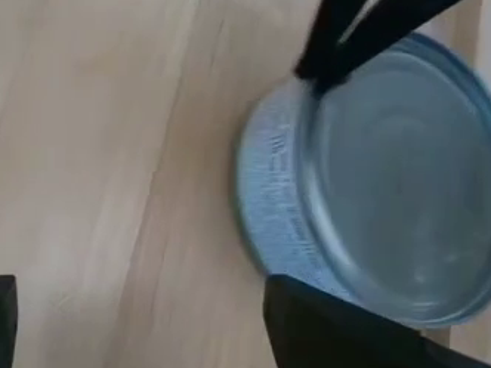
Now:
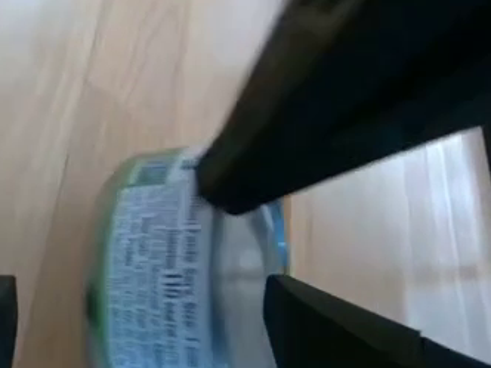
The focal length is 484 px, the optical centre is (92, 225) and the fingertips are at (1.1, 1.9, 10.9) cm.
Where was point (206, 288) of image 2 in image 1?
[296, 193]
